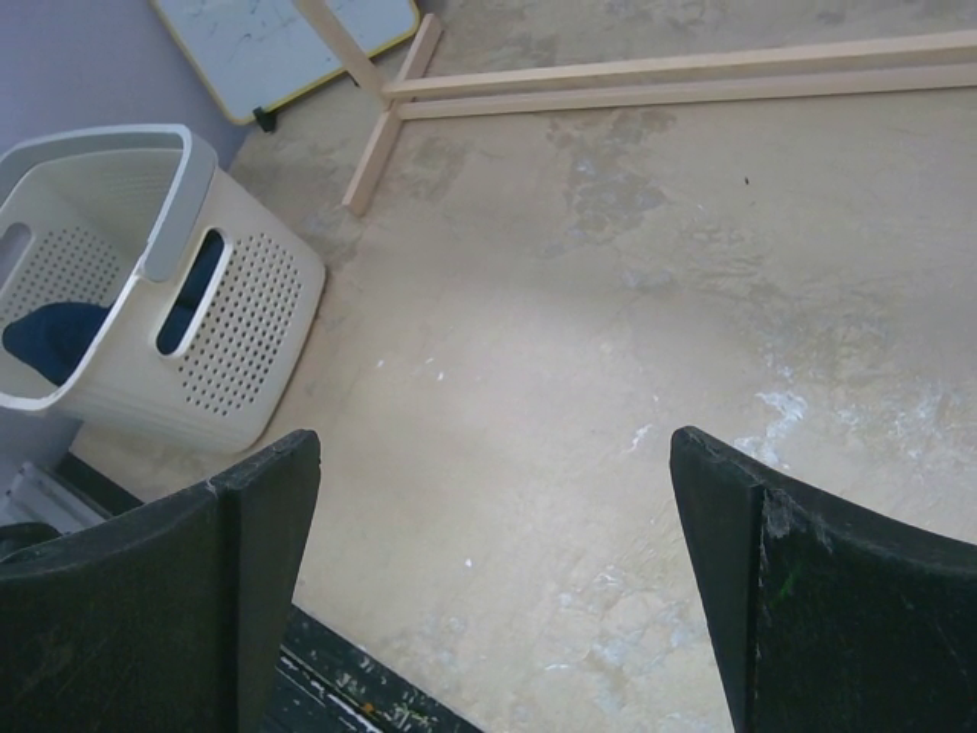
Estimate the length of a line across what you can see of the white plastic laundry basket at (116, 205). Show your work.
Physical size ≈ 27.2 cm
Edges: (162, 125), (162, 437)
Size in the image = 437 - 125 = 312 px
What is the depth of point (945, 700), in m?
0.062
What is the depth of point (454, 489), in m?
0.493
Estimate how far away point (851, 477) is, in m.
0.376
